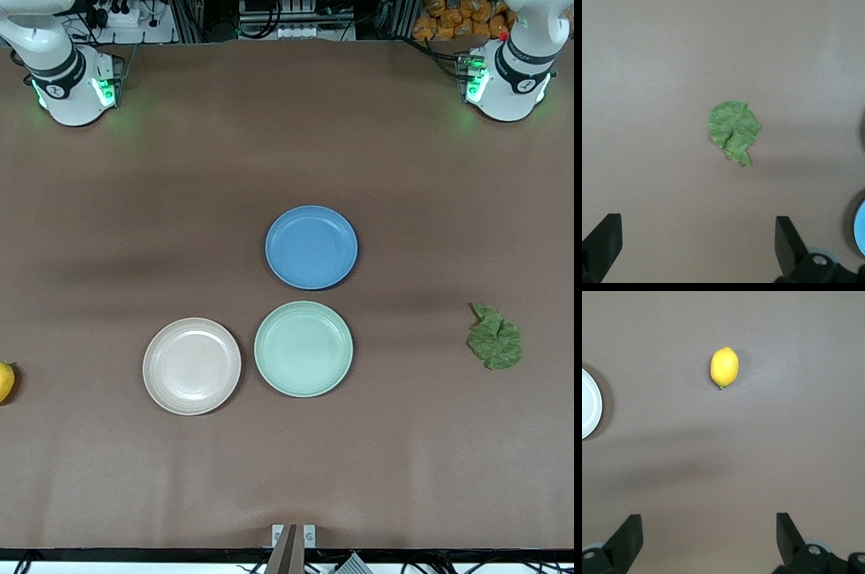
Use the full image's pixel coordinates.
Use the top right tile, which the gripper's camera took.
Question: Looking at the picture, what's the actual width of the wrinkly green lettuce located at (733,127)?
Options: 10.9 cm | 6.6 cm
Answer: 10.9 cm

Question: Report the depth value at the wrinkly green lettuce located at (733,127).
Options: 98.0 cm | 168.8 cm | 33.0 cm | 56.8 cm
Answer: 56.8 cm

